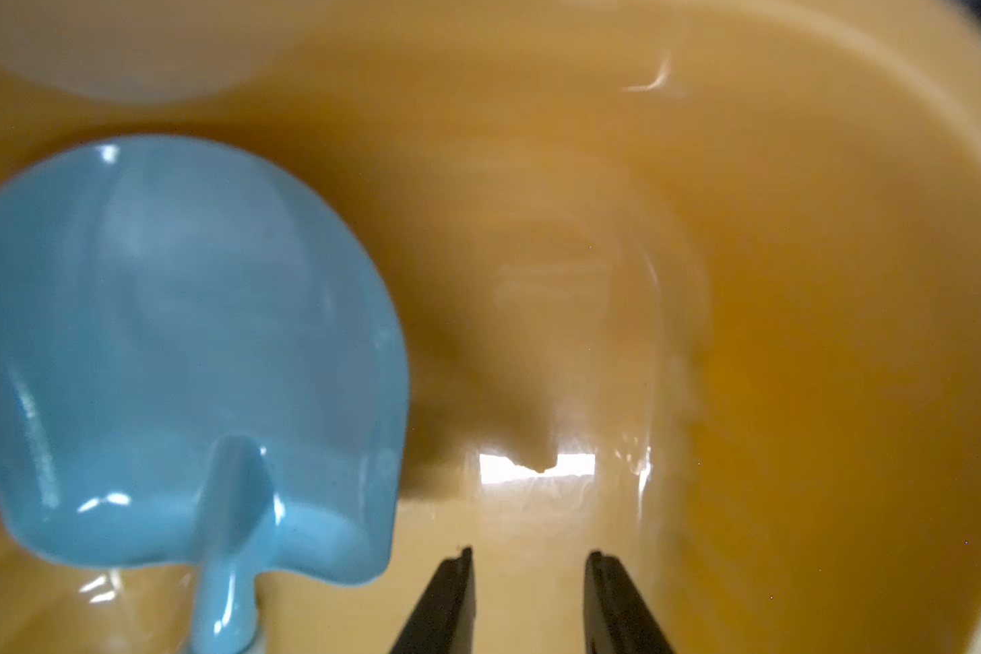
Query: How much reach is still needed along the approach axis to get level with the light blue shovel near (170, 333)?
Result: 1.7 cm
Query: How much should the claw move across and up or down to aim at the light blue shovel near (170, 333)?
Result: 6.9 cm left; 4.8 cm up
